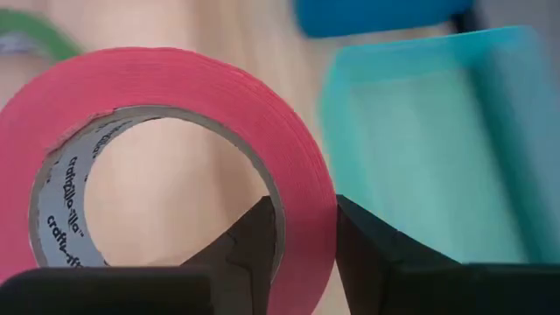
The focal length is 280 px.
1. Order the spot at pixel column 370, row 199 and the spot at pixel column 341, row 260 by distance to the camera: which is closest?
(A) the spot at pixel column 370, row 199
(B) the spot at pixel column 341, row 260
(B) the spot at pixel column 341, row 260
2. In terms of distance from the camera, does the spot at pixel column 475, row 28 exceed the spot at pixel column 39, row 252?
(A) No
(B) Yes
(B) Yes
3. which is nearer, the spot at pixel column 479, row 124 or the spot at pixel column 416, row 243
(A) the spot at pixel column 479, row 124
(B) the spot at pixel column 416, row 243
(B) the spot at pixel column 416, row 243
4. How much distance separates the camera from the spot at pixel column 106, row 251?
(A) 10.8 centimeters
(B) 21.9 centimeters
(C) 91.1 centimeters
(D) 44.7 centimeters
(B) 21.9 centimeters
